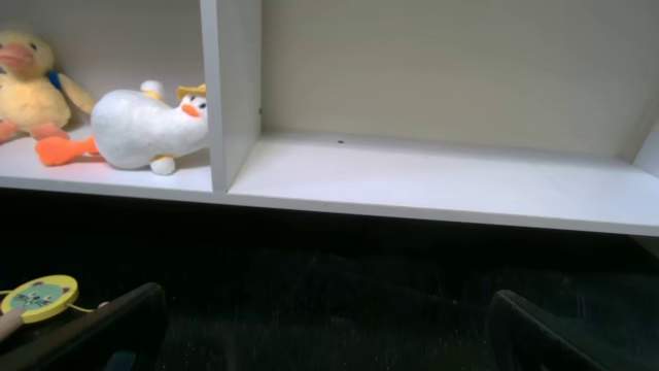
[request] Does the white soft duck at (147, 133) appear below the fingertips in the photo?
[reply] no
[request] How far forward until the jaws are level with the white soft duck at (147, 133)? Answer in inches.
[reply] 9.5
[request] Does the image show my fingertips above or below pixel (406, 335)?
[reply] above
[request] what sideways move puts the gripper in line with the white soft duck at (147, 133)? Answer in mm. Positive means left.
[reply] +205
